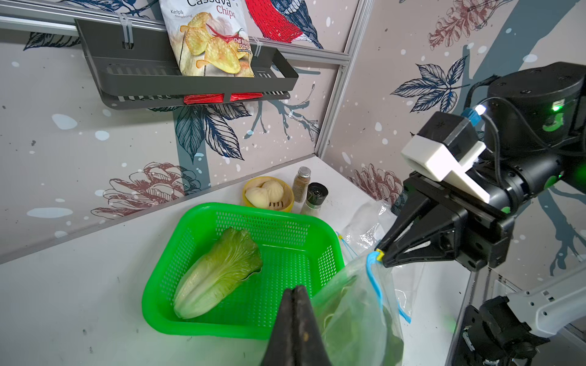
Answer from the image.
**Question:** The spot at pixel x=121, y=12 and the spot at pixel x=506, y=286: which is further from the camera?
**Answer:** spot at pixel x=506, y=286

**Question:** For this image, determine the depth of the spot at pixel x=100, y=104. (in mm) Digits only.
**Answer:** 435

**Question:** Which of the spot at pixel x=299, y=344 or the spot at pixel x=285, y=84 is the shorter distance from the camera?
**Answer:** spot at pixel x=299, y=344

**Question:** What distance is the green basket at x=241, y=210 from the camera at in mm? Digits only.
**Answer:** 523

**Question:** Does the spot at pixel x=467, y=15 sit beyond the 270 mm mark from the camera? Yes or no?
**Answer:** yes

**Question:** What is the true 3D distance from the spot at pixel x=121, y=12 to the green basket at x=241, y=210 in mm? Digits only.
**Answer:** 439

